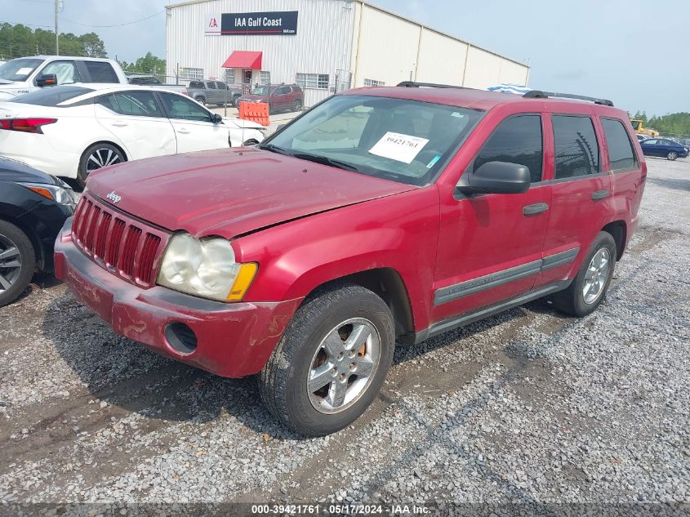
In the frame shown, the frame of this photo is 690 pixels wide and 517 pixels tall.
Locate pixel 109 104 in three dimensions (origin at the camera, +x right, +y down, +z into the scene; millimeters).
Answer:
(-3286, -2145, 8047)

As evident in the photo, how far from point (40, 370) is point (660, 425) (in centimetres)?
375

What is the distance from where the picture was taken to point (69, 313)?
426cm

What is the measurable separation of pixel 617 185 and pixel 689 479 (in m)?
2.62

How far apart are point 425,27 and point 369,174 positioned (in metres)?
41.8

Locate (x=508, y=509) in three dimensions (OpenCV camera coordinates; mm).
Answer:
(753, 1156, 2656)

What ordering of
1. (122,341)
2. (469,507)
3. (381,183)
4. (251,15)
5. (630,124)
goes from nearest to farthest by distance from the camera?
(469,507) → (381,183) → (122,341) → (630,124) → (251,15)

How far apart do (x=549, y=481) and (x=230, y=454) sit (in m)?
1.59

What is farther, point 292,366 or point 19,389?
point 19,389

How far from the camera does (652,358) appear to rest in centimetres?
443

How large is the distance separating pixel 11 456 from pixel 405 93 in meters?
3.20

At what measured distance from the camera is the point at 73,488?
8.25ft

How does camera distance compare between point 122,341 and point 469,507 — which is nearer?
point 469,507

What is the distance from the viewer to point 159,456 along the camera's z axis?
9.14ft

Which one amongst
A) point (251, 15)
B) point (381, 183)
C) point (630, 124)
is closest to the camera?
point (381, 183)

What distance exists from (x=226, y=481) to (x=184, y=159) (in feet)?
6.48

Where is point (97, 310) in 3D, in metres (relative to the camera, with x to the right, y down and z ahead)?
(-1.25, 0.26, 2.91)

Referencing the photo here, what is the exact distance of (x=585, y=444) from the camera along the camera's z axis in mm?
3215

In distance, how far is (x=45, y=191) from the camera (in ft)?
14.6

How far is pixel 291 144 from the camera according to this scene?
4070mm

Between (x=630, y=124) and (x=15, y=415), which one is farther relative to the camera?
(x=630, y=124)

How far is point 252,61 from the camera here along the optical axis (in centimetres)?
3909

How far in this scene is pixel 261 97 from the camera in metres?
30.0
